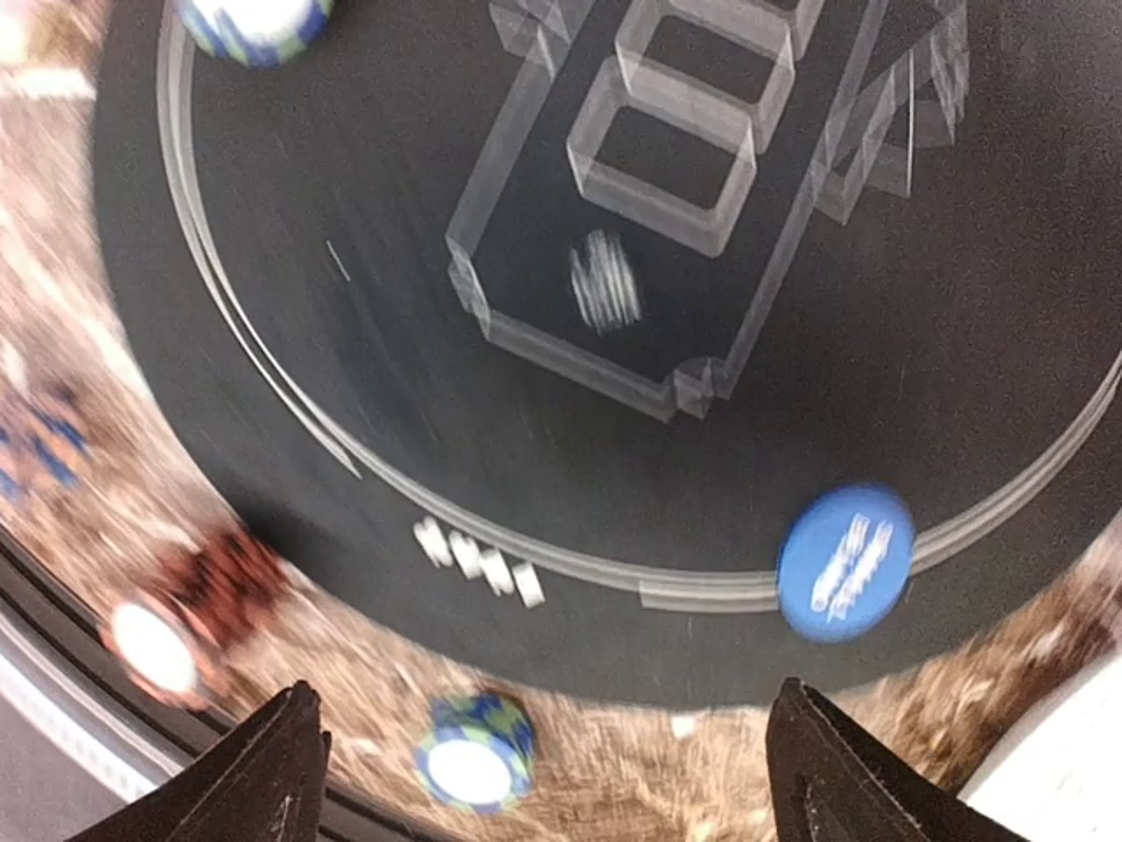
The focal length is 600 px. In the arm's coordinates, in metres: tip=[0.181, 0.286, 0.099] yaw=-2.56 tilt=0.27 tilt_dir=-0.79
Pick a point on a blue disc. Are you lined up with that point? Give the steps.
Blue disc: at (847, 553)
Spot straight below the gripper: (564, 543)
Error right in the picture ≈ 0.090 m
Error up in the picture ≈ -0.004 m
Picture right, in the arm's axes = (cos(yaw), sin(yaw)) = (cos(-2.56), sin(-2.56)) = (-0.836, -0.549)
Picture up, in the arm's axes = (-sin(yaw), cos(yaw)) = (0.549, -0.836)
Move = error right * picture right + error up * picture up = 0.090 * (-0.836, -0.549) + (-0.004) * (0.549, -0.836) = (-0.077, -0.046) m
Goal = tip + move = (0.181, 0.286) + (-0.077, -0.046) = (0.104, 0.240) m
Length of the move = sqrt((-0.077)^2 + (-0.046)^2) = 0.090 m
Lined up (within 0.02 m)? 0.090 >= 0.02, so no
